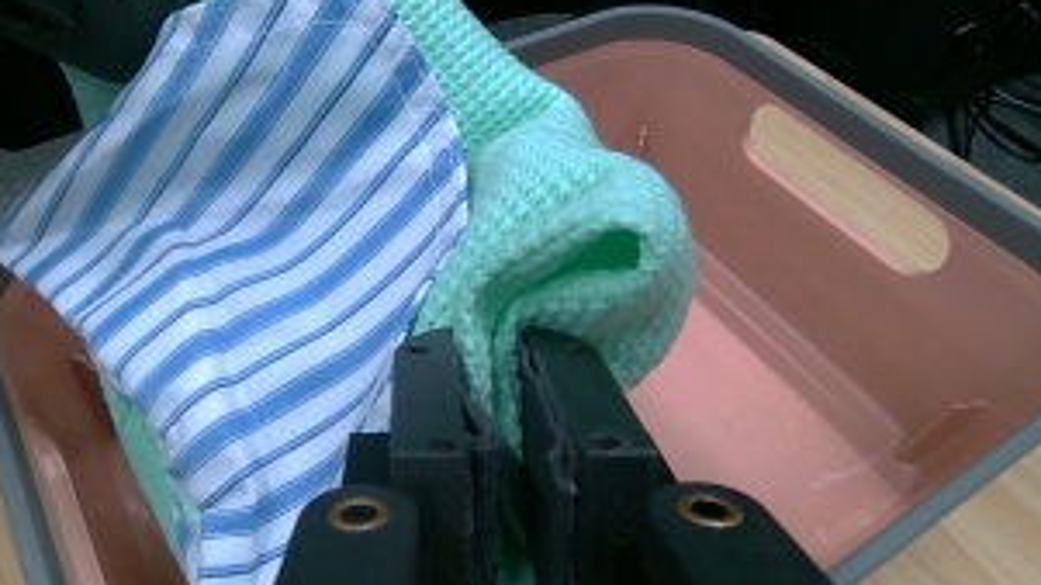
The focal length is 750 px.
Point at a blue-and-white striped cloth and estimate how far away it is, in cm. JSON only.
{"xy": [233, 237], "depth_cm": 13.8}
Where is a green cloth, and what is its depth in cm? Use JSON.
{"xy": [568, 261], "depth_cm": 9.9}
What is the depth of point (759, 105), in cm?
27.1
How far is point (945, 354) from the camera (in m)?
0.242
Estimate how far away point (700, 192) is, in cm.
30.8
